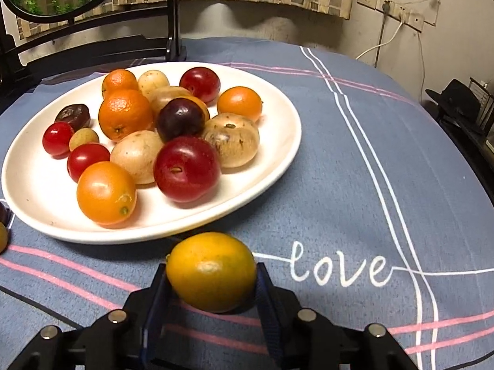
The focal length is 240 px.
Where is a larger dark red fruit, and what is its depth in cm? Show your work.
Position in the image: (187, 167)
Opposite edges: (159, 187), (214, 148)
Span in pixels = √((214 - 159)² + (187 - 148)²) = 67 px
Actual span ≈ 3.7 cm
Depth = focal length · actual span / span in pixels = 240 · 3.7 / 67 = 13.3 cm
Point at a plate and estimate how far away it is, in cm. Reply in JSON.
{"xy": [38, 187], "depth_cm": 15.6}
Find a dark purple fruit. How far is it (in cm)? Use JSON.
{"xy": [182, 118], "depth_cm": 14.1}
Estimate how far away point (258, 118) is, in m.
0.19
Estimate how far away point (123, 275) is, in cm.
12.7
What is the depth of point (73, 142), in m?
0.16
